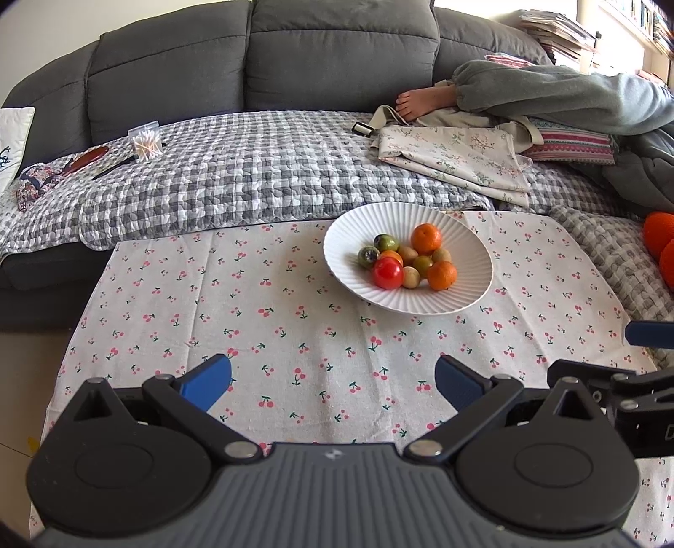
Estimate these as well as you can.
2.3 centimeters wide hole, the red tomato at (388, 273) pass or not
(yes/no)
no
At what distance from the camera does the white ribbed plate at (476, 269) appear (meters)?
0.369 meters
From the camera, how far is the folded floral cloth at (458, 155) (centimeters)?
58.5 centimeters
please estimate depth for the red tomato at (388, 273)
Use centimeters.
34.7 centimeters
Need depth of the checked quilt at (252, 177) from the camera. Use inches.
18.9 inches
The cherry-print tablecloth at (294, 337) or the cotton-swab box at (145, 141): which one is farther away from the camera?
the cotton-swab box
